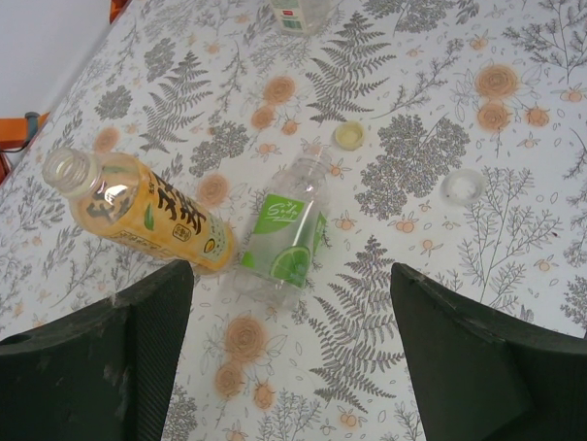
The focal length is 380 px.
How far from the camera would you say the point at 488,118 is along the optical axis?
38.2 cm

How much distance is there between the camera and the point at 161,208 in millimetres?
278

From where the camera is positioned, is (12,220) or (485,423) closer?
(485,423)

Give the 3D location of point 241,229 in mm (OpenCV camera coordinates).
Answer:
(-58, 10, 419)

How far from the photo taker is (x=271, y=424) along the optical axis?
34.9 cm

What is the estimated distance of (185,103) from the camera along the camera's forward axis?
50.0 centimetres

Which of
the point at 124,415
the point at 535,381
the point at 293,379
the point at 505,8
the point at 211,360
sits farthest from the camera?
the point at 505,8

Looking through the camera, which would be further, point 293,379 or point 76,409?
point 293,379

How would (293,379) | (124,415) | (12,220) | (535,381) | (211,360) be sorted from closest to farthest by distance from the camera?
(535,381) < (124,415) < (293,379) < (211,360) < (12,220)

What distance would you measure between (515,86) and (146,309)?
0.418m

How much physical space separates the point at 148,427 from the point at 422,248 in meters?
0.304

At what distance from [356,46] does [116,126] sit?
0.337 metres

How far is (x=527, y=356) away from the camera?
64mm

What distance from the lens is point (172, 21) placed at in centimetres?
55.8

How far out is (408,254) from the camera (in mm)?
362

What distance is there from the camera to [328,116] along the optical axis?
0.434 m

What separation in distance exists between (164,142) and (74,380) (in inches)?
17.87

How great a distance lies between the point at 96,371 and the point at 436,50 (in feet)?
1.488

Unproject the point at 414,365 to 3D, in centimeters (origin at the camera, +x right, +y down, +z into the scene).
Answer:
(3.8, 4.6, 11.9)

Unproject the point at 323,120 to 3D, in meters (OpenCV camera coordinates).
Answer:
(0.034, -0.113, 0.434)

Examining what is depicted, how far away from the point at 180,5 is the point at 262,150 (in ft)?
0.983

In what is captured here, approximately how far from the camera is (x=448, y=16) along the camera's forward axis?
43.1cm

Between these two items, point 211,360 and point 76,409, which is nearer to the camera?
point 76,409
